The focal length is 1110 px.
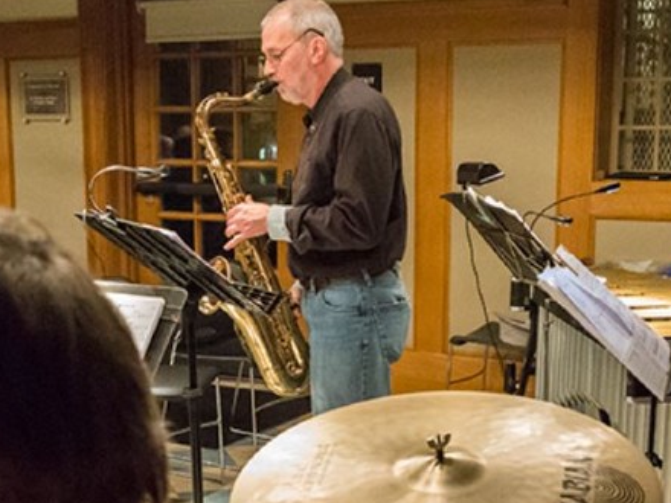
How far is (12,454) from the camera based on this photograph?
712 mm

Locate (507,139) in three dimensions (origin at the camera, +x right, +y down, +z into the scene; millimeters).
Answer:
(782, -519, 5191)

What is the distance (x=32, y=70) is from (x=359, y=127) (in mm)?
3660

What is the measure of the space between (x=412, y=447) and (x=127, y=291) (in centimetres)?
150

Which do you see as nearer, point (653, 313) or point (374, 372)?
point (653, 313)

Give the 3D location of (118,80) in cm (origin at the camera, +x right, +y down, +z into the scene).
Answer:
(-120, -95, 604)

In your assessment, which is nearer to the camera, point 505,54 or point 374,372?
point 374,372

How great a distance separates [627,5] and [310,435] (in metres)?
3.97

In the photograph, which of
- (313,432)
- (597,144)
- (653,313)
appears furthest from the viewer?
(597,144)

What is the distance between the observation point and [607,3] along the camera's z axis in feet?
16.4

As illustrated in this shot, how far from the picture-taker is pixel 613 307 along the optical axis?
7.15 feet

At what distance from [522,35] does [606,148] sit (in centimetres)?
64

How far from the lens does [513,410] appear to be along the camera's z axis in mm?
1762

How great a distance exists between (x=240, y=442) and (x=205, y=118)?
1.40 m

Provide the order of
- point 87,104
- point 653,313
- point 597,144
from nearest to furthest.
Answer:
1. point 653,313
2. point 597,144
3. point 87,104

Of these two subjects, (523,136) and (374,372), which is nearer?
(374,372)

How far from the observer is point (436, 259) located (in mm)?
5450

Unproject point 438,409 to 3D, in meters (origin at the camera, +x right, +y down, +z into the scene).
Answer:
(0.16, 0.25, 1.78)

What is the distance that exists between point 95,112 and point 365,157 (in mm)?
3309

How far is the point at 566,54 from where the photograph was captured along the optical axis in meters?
4.99

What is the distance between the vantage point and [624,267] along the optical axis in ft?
12.1

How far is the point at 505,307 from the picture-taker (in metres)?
5.34

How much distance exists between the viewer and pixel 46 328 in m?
0.73
